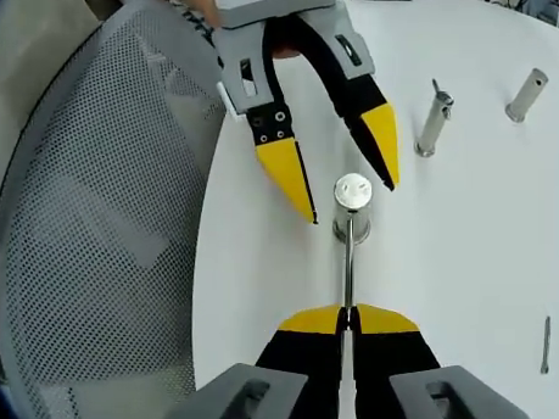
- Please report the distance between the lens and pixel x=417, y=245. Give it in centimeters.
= 16.0
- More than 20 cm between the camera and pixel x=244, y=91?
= No.
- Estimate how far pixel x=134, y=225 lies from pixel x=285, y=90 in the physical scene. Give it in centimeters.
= 19.8
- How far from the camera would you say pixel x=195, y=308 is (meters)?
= 0.186
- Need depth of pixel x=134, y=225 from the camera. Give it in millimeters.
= 213
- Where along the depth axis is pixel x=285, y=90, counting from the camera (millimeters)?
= 243
